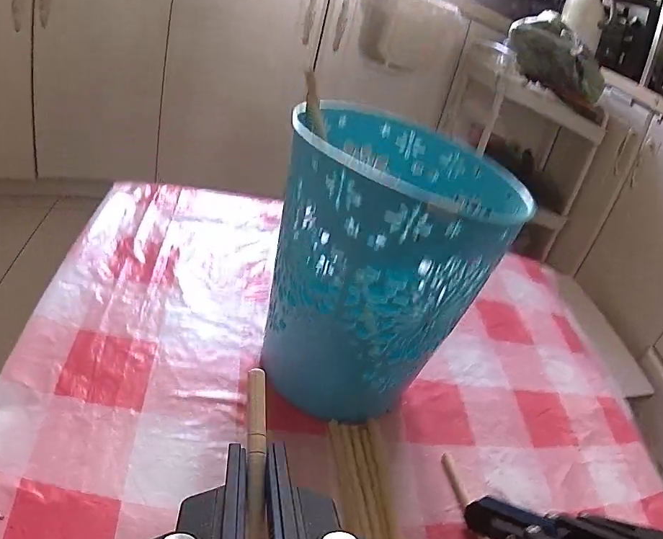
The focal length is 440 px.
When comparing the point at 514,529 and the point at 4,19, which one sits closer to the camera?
the point at 514,529

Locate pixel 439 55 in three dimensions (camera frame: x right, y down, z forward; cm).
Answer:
(28.6, -53.8, 100.2)

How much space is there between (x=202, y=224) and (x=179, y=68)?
2.710ft

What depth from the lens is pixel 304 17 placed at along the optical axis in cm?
99.3

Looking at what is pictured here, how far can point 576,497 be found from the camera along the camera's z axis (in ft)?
0.859

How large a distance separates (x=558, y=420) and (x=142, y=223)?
0.399 metres

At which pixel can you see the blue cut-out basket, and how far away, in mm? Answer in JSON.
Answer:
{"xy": [385, 280], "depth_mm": 194}

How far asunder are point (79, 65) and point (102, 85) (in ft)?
0.288

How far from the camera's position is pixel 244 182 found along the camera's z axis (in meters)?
1.245

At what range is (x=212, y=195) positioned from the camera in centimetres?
44.5

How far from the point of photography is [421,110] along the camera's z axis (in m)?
1.168

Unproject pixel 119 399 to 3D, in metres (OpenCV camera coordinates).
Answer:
(-0.121, 0.073, 0.226)

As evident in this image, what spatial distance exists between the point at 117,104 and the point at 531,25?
1067 millimetres

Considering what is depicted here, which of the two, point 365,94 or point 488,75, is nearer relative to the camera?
point 488,75

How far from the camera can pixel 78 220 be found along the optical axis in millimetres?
1098

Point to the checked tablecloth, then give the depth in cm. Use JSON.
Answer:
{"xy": [108, 372], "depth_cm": 23.8}

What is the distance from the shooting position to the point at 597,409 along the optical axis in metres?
0.351

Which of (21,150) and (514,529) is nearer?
(514,529)

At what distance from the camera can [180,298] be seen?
31.1 cm
